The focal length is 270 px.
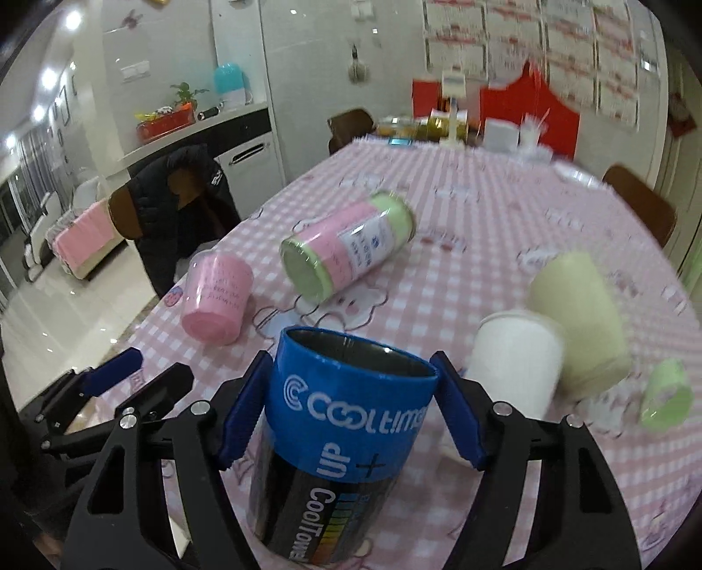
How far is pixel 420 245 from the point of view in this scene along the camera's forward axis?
317 mm

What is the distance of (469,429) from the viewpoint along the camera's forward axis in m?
0.068

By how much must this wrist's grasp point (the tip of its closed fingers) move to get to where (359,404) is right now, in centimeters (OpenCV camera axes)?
(0.2, -0.3, -5.7)

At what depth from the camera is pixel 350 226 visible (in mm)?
239

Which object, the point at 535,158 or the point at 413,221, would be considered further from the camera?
the point at 535,158

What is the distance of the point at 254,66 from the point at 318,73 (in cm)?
39.3

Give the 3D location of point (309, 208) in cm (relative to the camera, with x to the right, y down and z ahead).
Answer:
(-6.2, -12.1, 41.0)

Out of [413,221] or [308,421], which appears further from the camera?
[413,221]

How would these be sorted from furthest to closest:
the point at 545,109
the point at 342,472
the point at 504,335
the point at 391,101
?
1. the point at 391,101
2. the point at 545,109
3. the point at 504,335
4. the point at 342,472

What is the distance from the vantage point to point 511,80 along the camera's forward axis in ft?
2.427

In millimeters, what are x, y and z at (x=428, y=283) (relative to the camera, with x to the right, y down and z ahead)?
(80, -3, 268)

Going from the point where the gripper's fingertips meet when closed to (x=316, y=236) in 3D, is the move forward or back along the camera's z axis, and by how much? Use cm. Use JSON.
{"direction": "forward", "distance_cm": 9.8}

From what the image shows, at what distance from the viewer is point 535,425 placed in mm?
64

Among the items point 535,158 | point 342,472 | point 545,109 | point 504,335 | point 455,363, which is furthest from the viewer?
point 545,109

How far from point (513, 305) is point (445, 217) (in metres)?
0.176

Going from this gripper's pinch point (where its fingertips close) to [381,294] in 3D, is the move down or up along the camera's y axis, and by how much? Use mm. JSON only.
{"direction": "up", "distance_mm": 29}

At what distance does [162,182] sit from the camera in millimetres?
694

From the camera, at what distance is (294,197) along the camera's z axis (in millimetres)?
443

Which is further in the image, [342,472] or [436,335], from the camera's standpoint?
[436,335]

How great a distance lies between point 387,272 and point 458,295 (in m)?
0.079

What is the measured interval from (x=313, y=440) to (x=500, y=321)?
0.123 m

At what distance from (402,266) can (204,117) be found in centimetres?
130.1

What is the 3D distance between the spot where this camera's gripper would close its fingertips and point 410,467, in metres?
0.091

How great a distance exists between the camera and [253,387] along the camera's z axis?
87mm

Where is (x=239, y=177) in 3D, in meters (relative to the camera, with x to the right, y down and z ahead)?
(-0.548, -0.542, 1.195)

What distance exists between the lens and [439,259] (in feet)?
0.964
